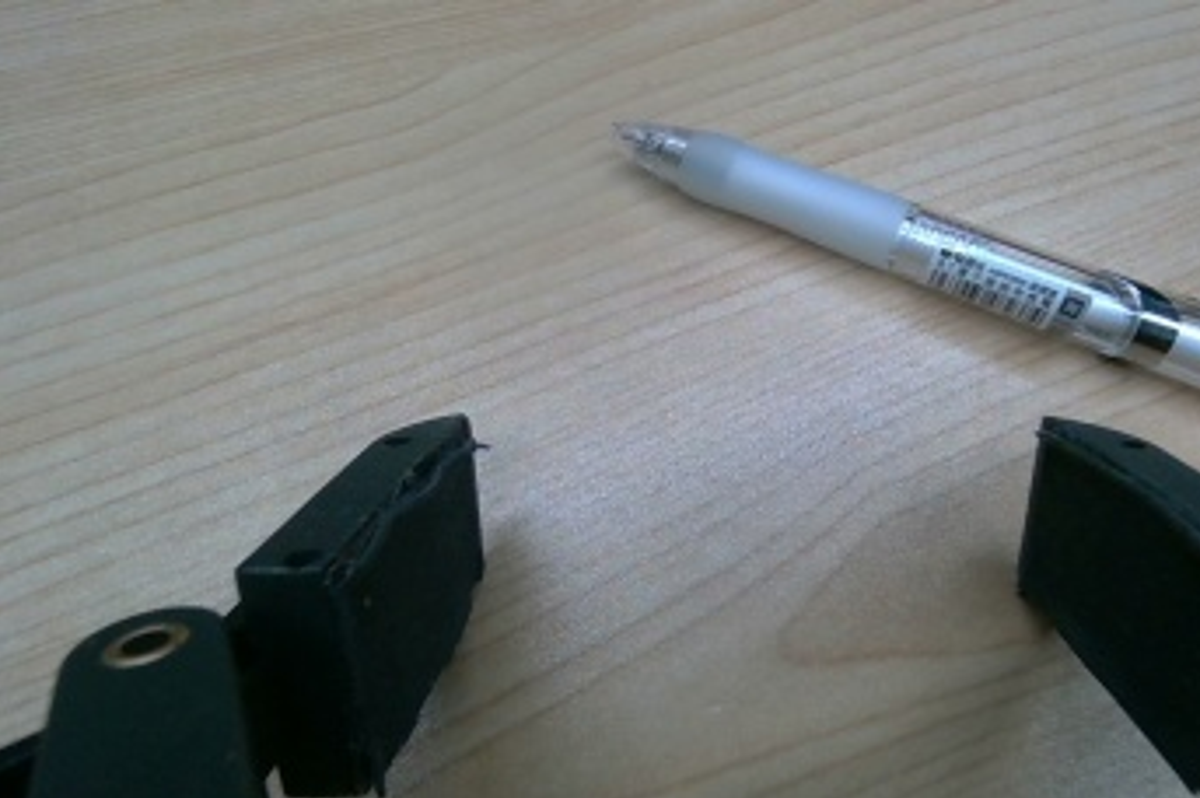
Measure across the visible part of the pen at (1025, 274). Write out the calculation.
Real span ≈ 1.2 cm
Opposite edges: (1010, 318), (1035, 249)
Apparent span = √((1035 - 1010)² + (318 - 249)²) = 73 px
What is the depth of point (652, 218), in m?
0.14
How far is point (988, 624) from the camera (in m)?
0.10
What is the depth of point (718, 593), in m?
0.10
